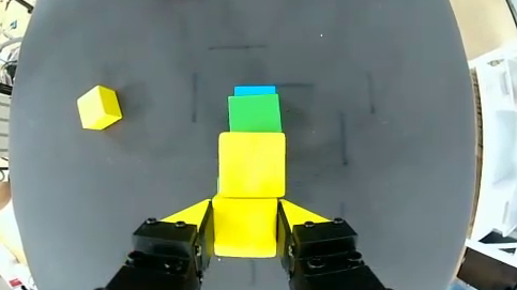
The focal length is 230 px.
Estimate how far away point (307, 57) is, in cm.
19.4
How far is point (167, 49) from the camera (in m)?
0.197
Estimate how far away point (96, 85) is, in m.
0.196
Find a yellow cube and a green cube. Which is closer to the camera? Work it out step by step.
Yellow cube: pixel (252, 157), depth ≈ 10.1 cm
Green cube: pixel (254, 112), depth ≈ 13.3 cm
Comparison: 10.1 < 13.3
Answer: yellow cube
